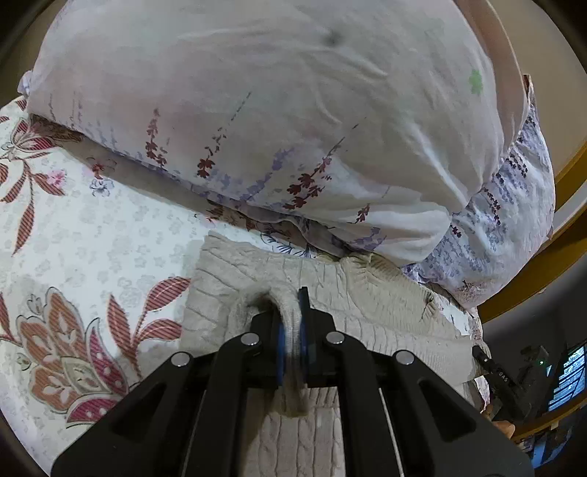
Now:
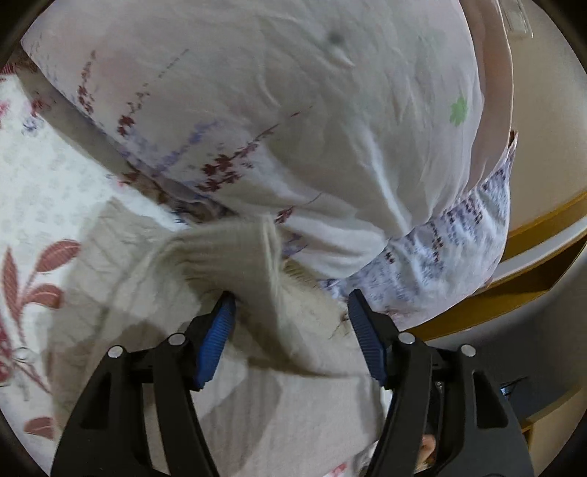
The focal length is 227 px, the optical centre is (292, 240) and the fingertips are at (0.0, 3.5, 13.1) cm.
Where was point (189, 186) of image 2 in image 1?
[274, 209]
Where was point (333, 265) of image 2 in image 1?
[411, 249]
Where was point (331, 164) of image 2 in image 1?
[392, 159]
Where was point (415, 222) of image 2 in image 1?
[470, 192]
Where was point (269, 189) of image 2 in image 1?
[348, 194]
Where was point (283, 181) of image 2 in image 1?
[358, 184]
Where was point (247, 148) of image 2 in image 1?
[324, 163]
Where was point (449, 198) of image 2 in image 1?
[494, 161]
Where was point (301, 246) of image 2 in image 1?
[380, 238]
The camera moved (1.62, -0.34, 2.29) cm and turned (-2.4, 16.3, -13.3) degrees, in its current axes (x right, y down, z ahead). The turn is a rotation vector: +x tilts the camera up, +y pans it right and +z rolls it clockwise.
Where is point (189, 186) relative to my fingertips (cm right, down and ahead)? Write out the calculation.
Match in image 1: (274, 209)
Lens distortion: too large to triangulate
Depth by eye ≈ 13.9 cm
Right of the camera ≈ -6.9 cm
Down from the camera ≈ -3.6 cm
From the fingertips = (right, down, depth) − fingertips = (-6.9, -3.6, 13.9) − (0.0, 3.5, 13.1) = (-6.9, -7.1, 0.8) cm
Between the fingers? no
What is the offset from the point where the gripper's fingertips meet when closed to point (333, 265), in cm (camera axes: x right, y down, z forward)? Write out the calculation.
Match in image 1: (411, 249)
Lens distortion: too large to triangulate
Depth by eye ≈ 22.4 cm
Right of the camera ≈ 4.2 cm
Down from the camera ≈ 2.5 cm
From the fingertips = (right, down, depth) − fingertips = (4.2, 2.5, 22.4) − (0.0, 3.5, 13.1) = (4.2, -1.0, 9.3) cm
Between the fingers? no
